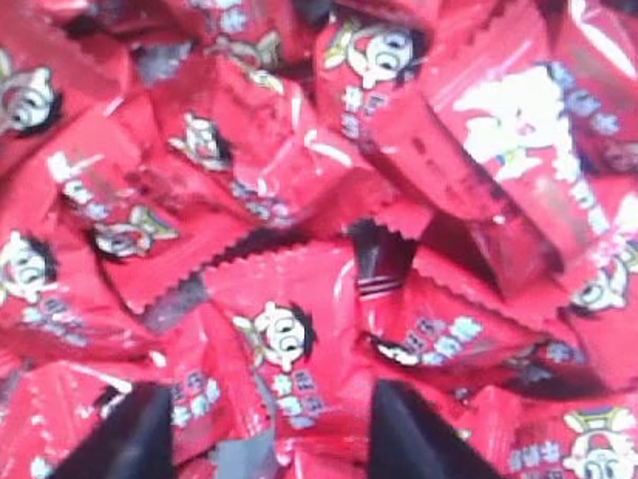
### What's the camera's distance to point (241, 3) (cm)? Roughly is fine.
I'd say 12 centimeters.

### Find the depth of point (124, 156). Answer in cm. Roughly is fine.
It's 13 centimeters away.

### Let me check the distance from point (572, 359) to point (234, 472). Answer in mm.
approx 73 millimeters

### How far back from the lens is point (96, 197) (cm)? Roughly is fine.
About 13 centimeters.

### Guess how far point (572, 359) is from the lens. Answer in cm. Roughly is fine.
14 centimeters, roughly.

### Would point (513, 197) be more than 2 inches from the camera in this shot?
yes

